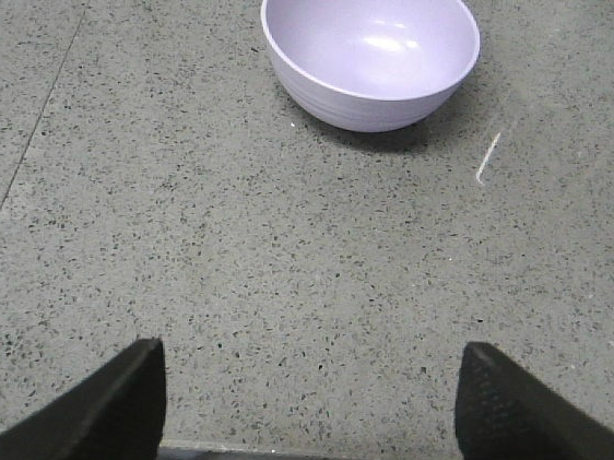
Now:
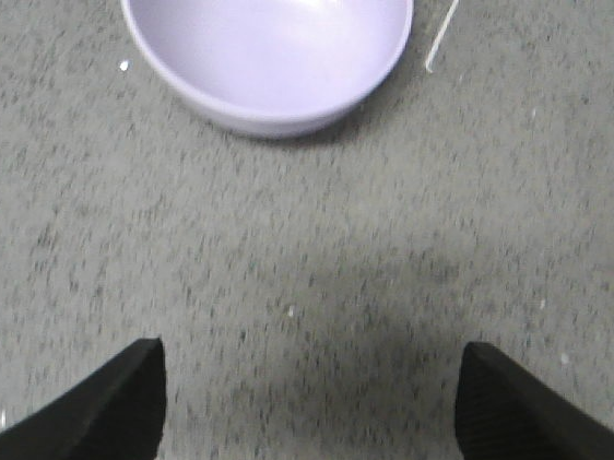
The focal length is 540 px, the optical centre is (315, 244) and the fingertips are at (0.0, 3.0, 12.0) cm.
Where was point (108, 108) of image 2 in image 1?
[229, 107]
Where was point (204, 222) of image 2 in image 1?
[293, 192]
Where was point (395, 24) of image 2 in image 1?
[464, 56]
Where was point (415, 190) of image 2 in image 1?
[474, 194]
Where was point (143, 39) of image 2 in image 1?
[267, 29]
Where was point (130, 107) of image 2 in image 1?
[246, 109]
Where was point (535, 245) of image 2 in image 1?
[583, 250]
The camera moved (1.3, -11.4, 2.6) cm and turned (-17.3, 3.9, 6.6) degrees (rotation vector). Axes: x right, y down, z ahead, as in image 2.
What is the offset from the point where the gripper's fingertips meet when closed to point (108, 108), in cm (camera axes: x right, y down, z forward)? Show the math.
In image 1: (229, 107)
Lens distortion: small
Corrected for the turn = (229, 107) rotated by (17.3, -3.9, -6.6) degrees = (148, -75)
Disparity in y = -75 - 108 = -183 px
Pixels from centre = -75 - 244 = -319 px
Depth = (focal length × move down - pixels from centre × move ahead) / disparity = (540 × (-11.4) - (-319) × 2.6) / (-183) = (-6156 - (-829.4)) / (-183) = -5326.6 / (-183) = 29.1 cm
Right of the camera ≈ -11.0 cm
Down from the camera ≈ -7.3 cm
Offset = (right, down, depth) - fingertips = (-11.0, -7.3, 29.1) - (0.0, 3.0, 12.0) = (-11.0, -10.3, 17.1) cm
Is that point where the fingertips would close? no
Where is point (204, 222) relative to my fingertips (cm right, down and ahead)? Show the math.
In image 1: (293, 192)
Lens distortion: small
Corrected for the turn = (293, 192) rotated by (17.3, -3.9, -6.6) degrees = (236, 22)
Disparity in y = 22 - 222 = -200 px
Pixels from centre = 22 - 244 = -222 px
Depth = (focal length × move down - pixels from centre × move ahead) / disparity = (540 × (-11.4) - (-222) × 2.6) / (-200) = (-6156 - (-577.2)) / (-200) = -5578.8 / (-200) = 27.9 cm
Right of the camera = (x - centre x) × depth / focal length = (204 - 315) × 27.9 / 540 = -5.7 cm
Down from the camera = (y - centre y) × depth / focal length = (222 - 244) × 27.9 / 540 = -1.1 cm
Offset = (right, down, depth) - fingertips = (-5.7, -1.1, 27.9) - (0.0, 3.0, 12.0) = (-5.7, -4.1, 15.9) cm
Is that point where the fingertips would close? no
